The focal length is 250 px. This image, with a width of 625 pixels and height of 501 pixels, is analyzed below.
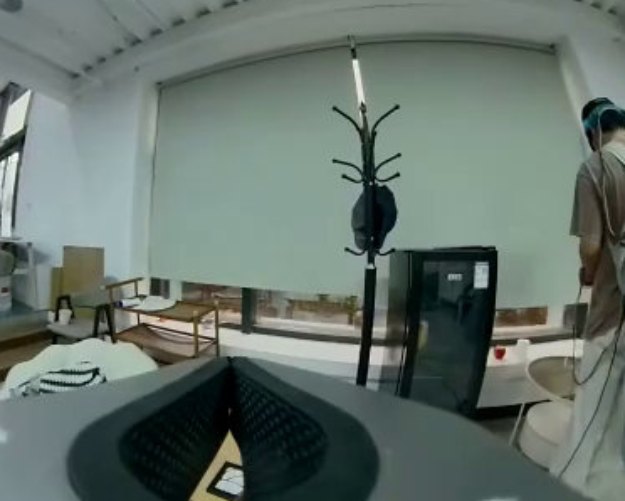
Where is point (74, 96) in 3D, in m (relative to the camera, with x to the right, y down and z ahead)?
(-2.260, -1.555, 1.528)

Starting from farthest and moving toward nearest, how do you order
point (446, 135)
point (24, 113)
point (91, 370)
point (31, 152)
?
1. point (24, 113)
2. point (31, 152)
3. point (446, 135)
4. point (91, 370)

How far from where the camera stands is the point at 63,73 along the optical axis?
4.332 ft

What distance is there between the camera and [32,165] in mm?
1692

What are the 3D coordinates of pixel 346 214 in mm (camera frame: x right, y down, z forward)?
(215, -220, 1597)

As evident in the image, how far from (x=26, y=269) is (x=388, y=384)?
3046 mm

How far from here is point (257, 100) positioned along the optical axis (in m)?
1.610

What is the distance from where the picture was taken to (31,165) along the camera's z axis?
5.573ft

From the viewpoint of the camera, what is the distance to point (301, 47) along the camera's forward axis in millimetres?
1549

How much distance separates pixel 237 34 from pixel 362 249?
1.701 meters

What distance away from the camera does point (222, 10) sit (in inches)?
51.79

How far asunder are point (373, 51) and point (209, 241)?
1781 millimetres

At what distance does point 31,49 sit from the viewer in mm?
883

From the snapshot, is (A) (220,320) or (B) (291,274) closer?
(B) (291,274)

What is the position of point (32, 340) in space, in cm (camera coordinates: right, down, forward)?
(-216.5, 81.7, 120.9)

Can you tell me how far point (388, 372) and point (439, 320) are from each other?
42.1cm

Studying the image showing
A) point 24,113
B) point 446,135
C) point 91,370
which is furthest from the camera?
point 24,113

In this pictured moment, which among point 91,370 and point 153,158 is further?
point 153,158

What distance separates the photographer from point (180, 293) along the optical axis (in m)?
1.972

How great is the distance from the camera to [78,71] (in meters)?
1.373

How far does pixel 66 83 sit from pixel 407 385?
350.7 cm

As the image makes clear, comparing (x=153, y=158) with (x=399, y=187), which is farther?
(x=153, y=158)

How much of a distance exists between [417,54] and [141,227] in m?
2.392
